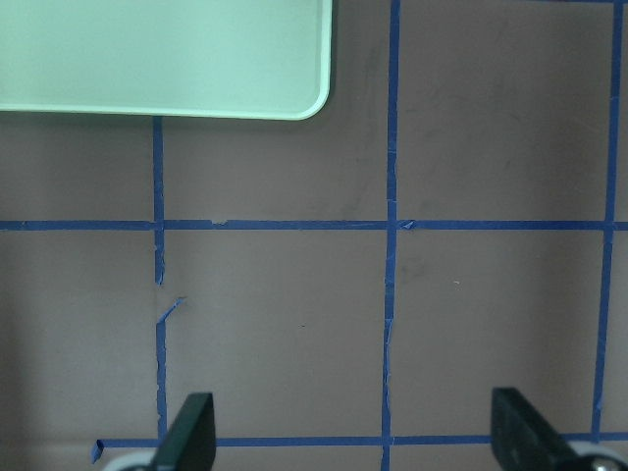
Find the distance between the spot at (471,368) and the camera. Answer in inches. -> Its depth is about 19.6 in.
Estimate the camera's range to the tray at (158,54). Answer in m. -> The depth is 0.459 m.
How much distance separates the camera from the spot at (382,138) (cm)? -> Close to 47.5 cm.
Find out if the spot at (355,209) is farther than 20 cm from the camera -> yes
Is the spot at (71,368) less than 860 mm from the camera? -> yes
